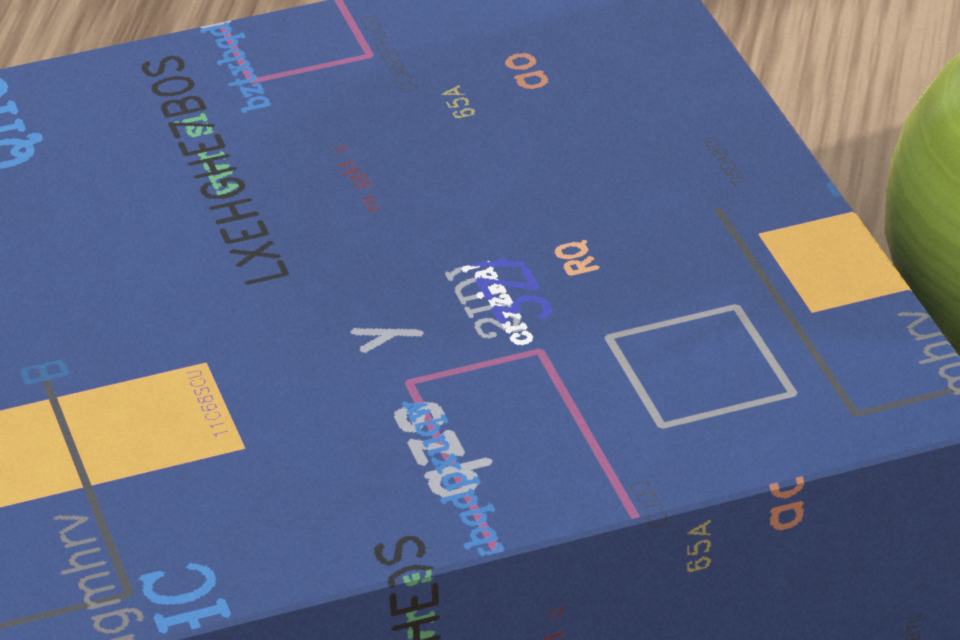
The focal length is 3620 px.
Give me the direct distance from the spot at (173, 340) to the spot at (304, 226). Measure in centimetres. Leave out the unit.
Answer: 4.2
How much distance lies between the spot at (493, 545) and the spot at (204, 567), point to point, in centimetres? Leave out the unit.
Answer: 5.0
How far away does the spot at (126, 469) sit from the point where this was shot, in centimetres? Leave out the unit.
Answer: 64.1
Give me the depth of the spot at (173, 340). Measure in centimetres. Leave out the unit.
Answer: 67.0
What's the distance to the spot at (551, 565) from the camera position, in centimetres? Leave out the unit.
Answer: 62.5
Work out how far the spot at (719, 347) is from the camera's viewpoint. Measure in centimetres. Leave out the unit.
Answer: 66.3
